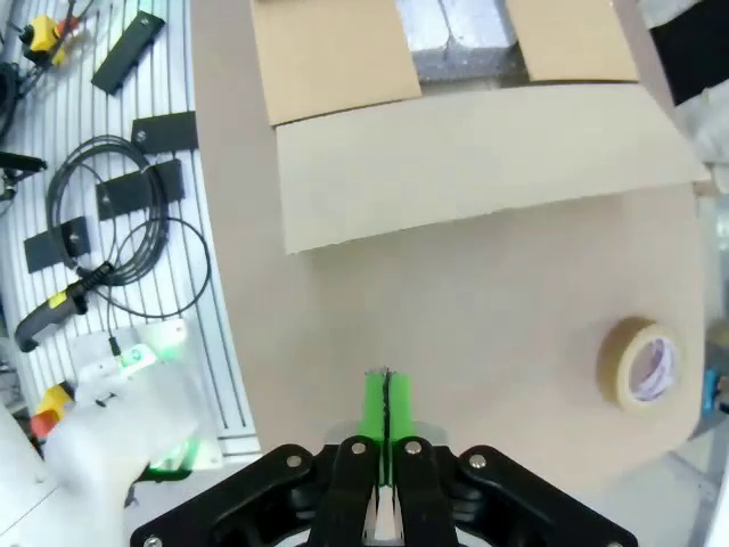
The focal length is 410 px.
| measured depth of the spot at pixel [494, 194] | 10 in |
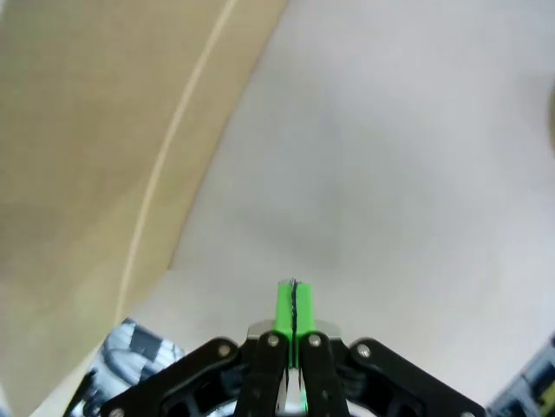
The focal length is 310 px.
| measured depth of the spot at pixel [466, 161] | 10 in |
